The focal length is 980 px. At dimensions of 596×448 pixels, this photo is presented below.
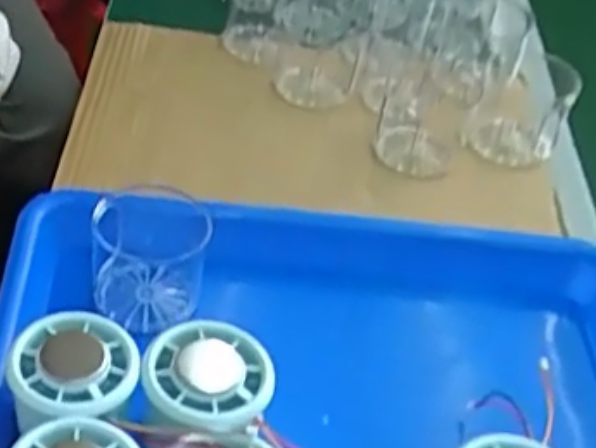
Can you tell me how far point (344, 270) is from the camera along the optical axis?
1.827 ft

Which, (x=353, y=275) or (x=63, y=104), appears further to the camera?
(x=63, y=104)

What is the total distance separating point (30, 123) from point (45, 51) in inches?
3.33

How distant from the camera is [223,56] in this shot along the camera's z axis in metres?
0.692

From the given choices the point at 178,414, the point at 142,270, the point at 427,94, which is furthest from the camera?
the point at 427,94

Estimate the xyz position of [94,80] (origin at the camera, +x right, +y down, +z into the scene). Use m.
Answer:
(-0.152, -0.107, 0.722)

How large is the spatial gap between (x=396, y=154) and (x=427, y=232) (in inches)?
4.46

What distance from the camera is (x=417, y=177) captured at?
629 mm

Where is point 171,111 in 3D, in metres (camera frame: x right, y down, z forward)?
(-0.086, -0.077, 0.667)

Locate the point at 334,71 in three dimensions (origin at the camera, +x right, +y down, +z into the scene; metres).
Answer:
(0.024, -0.108, 0.717)

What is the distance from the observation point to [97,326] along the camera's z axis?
1.369 ft

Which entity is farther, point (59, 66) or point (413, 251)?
point (59, 66)

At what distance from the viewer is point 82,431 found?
38.0 cm

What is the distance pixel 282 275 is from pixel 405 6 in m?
0.263

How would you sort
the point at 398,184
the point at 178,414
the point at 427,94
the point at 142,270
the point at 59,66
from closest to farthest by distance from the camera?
the point at 178,414
the point at 142,270
the point at 398,184
the point at 427,94
the point at 59,66

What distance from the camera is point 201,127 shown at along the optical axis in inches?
26.04

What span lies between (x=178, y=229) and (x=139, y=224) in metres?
0.023

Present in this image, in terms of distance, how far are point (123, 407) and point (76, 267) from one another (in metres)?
0.153

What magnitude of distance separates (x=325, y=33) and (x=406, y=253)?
260 millimetres

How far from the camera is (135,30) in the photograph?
0.668 m

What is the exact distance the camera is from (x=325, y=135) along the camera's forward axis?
65.2 centimetres

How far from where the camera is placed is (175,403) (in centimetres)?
40.2
